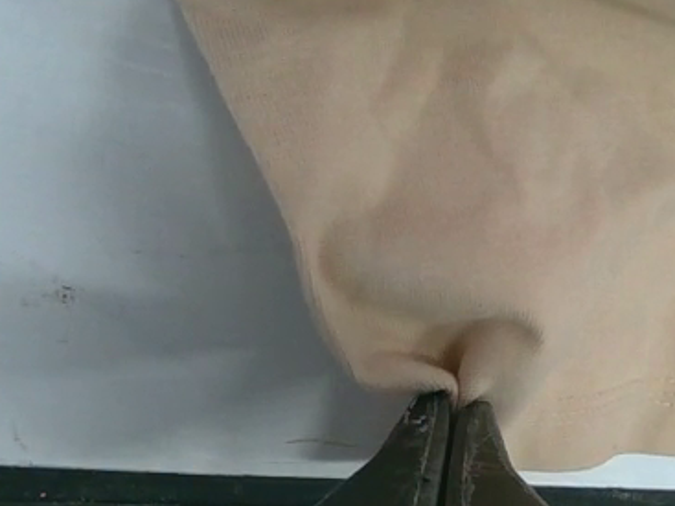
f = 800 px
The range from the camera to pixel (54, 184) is 14 cm.
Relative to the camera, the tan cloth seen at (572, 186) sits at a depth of 15 cm.
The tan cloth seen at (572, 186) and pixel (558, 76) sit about 2 cm from each other.
